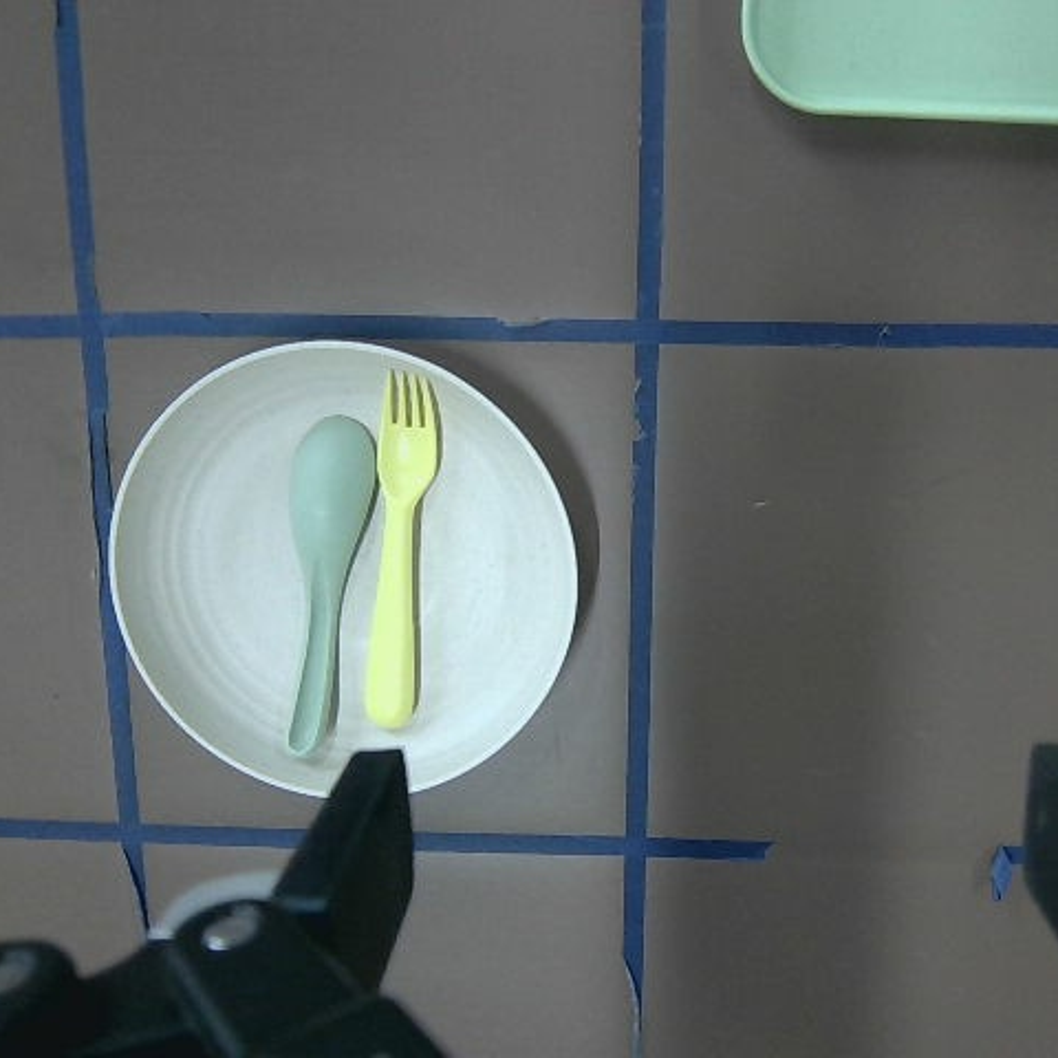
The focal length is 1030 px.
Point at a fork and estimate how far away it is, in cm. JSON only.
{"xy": [393, 549], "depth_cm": 44.0}
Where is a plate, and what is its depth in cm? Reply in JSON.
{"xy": [206, 574], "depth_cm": 45.4}
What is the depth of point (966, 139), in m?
0.418
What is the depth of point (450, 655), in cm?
46.1
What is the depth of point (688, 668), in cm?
46.5
